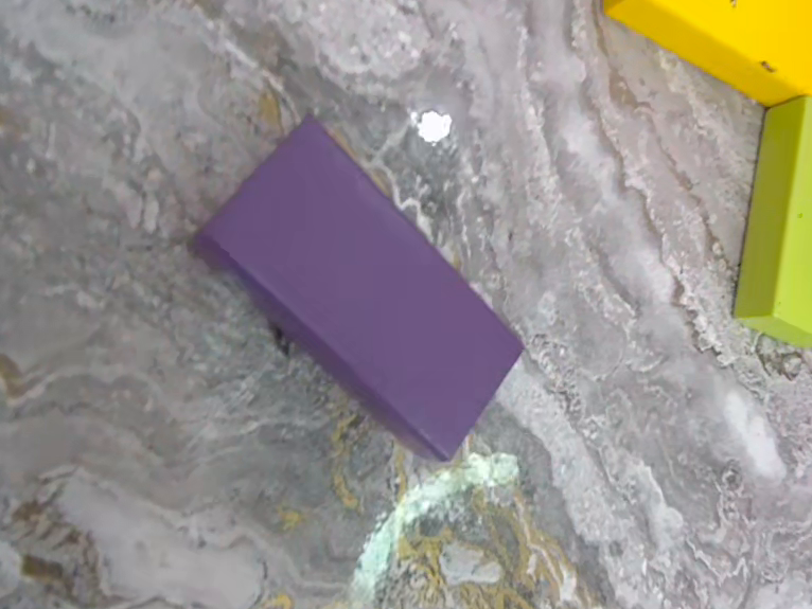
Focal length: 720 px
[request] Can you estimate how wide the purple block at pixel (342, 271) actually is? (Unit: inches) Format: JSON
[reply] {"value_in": 1.2}
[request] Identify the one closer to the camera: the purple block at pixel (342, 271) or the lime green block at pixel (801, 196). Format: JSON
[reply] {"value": "purple block"}
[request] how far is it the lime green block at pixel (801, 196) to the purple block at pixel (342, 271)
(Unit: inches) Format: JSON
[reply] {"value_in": 5.2}
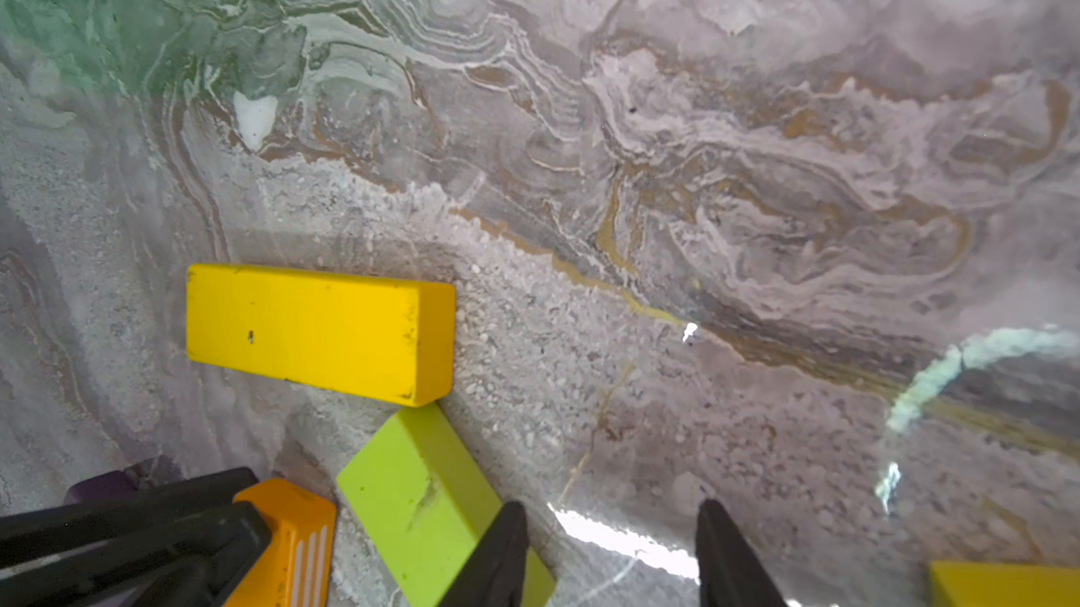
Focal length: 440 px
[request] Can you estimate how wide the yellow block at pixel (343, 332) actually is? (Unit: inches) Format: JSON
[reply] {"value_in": 1.2}
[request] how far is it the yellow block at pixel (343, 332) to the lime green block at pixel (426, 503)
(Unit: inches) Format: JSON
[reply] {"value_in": 1.9}
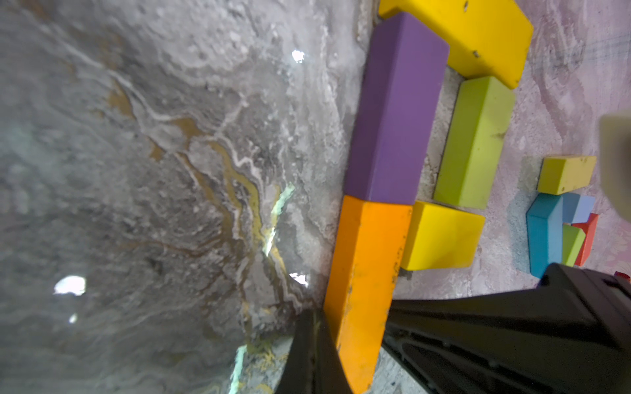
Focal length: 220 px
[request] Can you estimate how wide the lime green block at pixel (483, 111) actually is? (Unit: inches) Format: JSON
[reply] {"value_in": 1.2}
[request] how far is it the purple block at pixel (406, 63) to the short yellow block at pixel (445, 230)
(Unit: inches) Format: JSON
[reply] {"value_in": 3.0}
